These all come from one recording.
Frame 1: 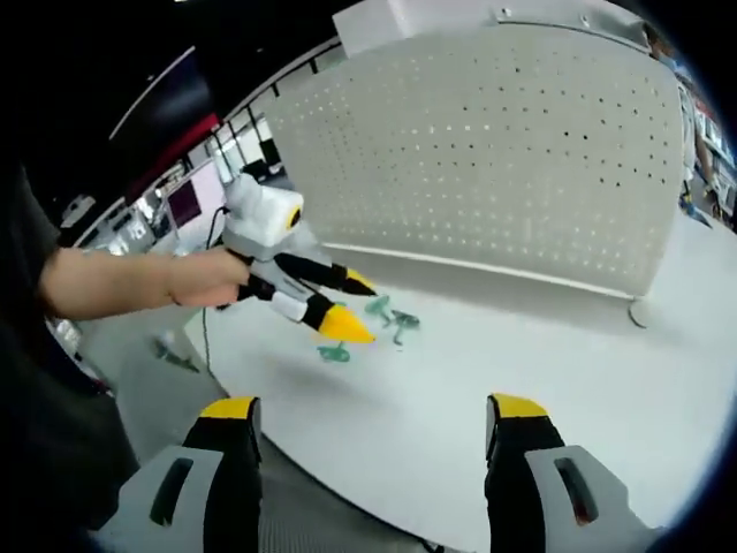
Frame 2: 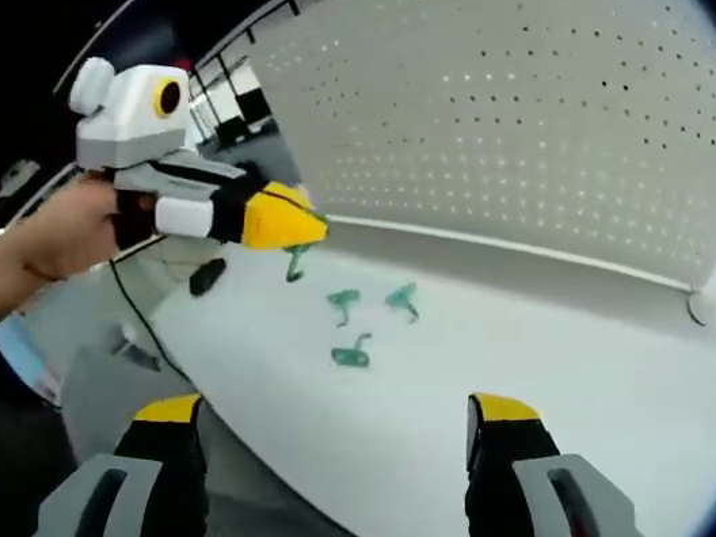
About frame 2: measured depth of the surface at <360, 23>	25.4 cm
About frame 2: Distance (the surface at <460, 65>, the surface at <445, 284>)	26.2 cm
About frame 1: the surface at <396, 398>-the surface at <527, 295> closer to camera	the surface at <396, 398>
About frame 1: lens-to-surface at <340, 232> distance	52.4 cm
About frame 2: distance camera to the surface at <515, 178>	29.5 cm
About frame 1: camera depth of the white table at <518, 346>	25.9 cm
